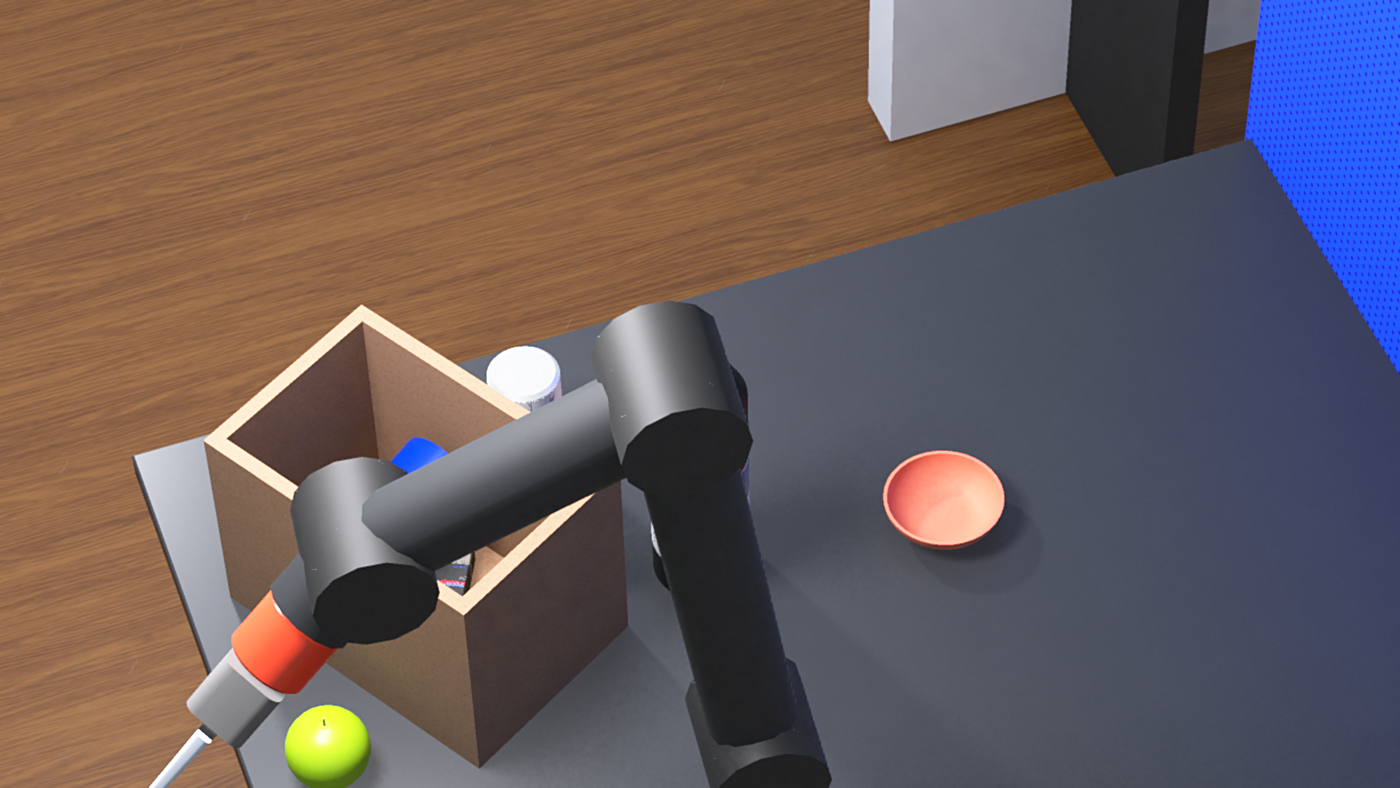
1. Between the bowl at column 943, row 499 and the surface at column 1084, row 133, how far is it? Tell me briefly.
Roughly 1.68 metres.
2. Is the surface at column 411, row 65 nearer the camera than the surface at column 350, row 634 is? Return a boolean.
False
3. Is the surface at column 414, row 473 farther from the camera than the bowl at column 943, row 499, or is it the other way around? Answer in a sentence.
The bowl at column 943, row 499 is further away.
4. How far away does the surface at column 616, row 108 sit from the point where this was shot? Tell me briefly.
Close to 5.44 metres.
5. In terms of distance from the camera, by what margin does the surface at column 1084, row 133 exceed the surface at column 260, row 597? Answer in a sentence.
The surface at column 1084, row 133 is 1.70 metres farther back.
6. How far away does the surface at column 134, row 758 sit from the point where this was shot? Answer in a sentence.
Its depth is about 4.78 metres.
